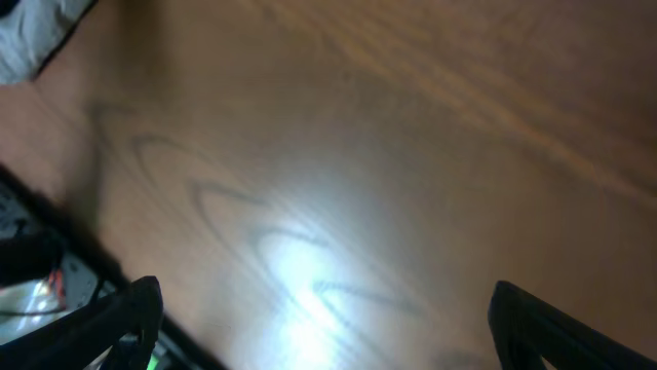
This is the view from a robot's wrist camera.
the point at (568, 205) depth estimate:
29 centimetres
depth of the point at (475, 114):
31 centimetres
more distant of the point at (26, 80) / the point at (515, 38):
The point at (26, 80)
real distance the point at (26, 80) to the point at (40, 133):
9 centimetres
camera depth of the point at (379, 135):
34 centimetres
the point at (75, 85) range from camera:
47 centimetres
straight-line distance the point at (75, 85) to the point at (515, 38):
55 centimetres
